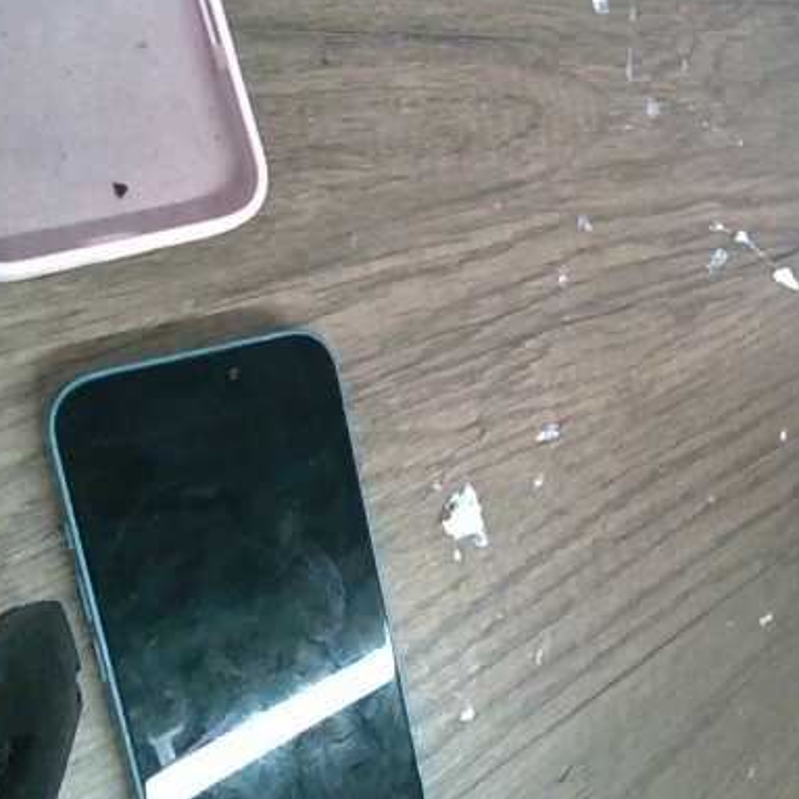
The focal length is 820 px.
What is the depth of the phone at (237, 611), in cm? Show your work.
True span ≈ 7.0 cm
Endpoints: (95, 641), (377, 583)
Span in the image = √((377 − 95)² + (641 − 583)²) = 288 px
Depth = focal length × true span / span in the image = 820 × 7.0 / 288 = 19.9 cm
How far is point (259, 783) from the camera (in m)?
0.197
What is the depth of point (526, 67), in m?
0.276
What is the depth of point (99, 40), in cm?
18.8
